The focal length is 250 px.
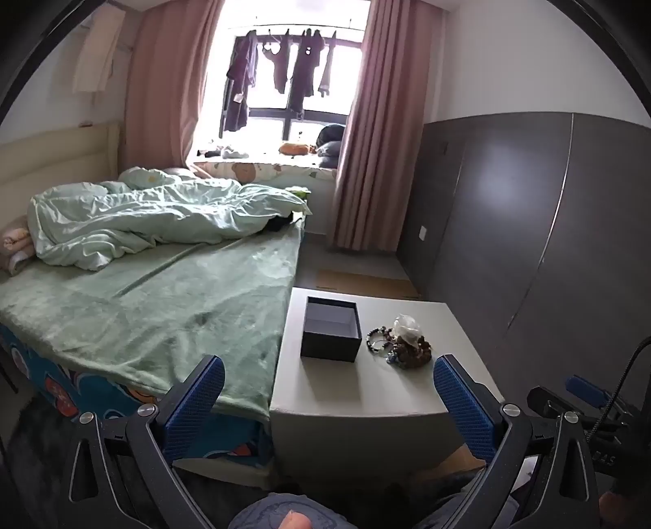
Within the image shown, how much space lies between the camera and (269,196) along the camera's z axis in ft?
3.295

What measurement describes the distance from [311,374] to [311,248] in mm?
1681

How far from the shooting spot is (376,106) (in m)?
1.435

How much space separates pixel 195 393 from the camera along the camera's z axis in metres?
0.082

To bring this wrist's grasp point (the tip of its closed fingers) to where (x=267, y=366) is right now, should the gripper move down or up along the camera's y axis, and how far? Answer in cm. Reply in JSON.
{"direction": "down", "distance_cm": 11.0}

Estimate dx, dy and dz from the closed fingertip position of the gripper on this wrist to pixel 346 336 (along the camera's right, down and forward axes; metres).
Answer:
(0.034, 0.063, 0.319)

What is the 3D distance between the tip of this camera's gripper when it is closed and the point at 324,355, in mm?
321

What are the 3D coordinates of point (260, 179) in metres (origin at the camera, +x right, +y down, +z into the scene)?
(-0.529, -0.817, 1.817)

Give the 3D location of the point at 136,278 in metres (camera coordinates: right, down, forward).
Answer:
(-0.525, -0.012, 0.545)

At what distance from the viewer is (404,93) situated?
1.398 meters

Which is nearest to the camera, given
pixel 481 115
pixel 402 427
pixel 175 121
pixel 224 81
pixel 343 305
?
pixel 402 427

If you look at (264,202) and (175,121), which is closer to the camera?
(264,202)

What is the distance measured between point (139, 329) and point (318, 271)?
4.426 ft

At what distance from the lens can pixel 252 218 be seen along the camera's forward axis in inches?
35.47

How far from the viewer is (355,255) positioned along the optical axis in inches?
79.47

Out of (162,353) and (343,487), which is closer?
(162,353)

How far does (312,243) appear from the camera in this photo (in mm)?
2106

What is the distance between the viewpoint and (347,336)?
16.50 inches

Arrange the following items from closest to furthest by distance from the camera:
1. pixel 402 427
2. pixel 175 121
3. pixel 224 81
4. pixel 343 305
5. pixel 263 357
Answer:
1. pixel 402 427
2. pixel 263 357
3. pixel 343 305
4. pixel 175 121
5. pixel 224 81

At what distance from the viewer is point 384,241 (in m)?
1.993

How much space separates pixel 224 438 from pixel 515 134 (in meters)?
1.331

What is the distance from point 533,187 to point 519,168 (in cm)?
12.1

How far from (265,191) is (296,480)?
117.2 cm

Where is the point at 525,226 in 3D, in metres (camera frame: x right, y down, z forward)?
(0.726, -0.207, 0.688)

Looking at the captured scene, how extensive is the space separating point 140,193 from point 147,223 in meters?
0.460

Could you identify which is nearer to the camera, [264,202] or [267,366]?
[267,366]

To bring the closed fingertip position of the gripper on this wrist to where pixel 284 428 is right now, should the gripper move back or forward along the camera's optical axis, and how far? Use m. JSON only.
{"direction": "forward", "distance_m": 0.218}
